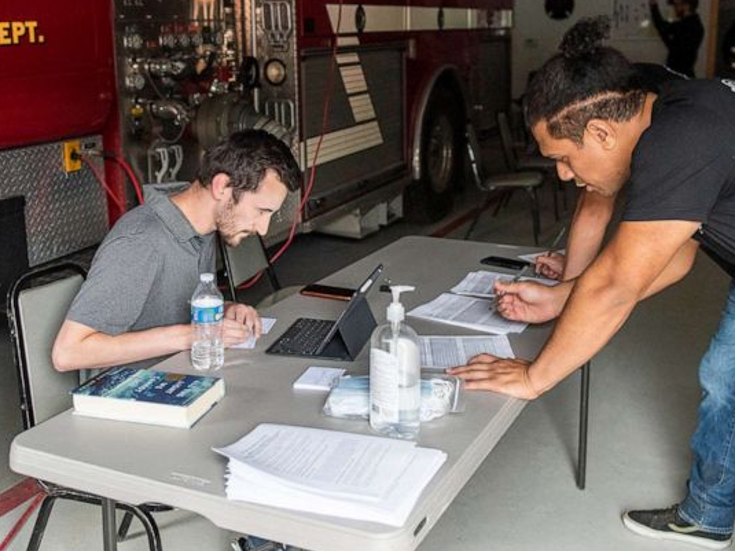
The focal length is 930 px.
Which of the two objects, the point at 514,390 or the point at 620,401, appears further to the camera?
the point at 620,401

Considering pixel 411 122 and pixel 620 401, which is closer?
pixel 620 401

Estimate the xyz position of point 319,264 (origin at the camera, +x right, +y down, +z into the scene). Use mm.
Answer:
(-273, -66, 5315)

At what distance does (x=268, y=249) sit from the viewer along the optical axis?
5.09 meters

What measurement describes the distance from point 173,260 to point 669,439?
188 centimetres

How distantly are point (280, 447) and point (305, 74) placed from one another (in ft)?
10.0

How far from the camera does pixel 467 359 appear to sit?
199 centimetres

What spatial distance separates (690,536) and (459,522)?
615 millimetres

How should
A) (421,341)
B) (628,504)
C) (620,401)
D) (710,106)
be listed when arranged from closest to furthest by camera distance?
(710,106) < (421,341) < (628,504) < (620,401)

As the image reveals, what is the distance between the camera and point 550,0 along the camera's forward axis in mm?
10835

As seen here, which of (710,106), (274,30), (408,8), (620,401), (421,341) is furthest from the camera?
(408,8)

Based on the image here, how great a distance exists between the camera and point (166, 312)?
7.26 ft

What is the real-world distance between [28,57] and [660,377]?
103 inches

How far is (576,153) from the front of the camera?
178 centimetres

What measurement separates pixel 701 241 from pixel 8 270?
1.94 metres

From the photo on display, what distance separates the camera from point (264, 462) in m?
1.47

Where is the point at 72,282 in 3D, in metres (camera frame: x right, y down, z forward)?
(-0.67, 0.01, 2.13)

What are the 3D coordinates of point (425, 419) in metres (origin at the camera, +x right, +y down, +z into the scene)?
(0.10, 0.25, 1.67)

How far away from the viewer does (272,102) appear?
4.23m

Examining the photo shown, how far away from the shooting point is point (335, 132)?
471 cm

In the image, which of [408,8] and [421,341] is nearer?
[421,341]

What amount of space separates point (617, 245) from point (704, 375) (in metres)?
0.94

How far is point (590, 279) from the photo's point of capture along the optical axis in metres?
1.76
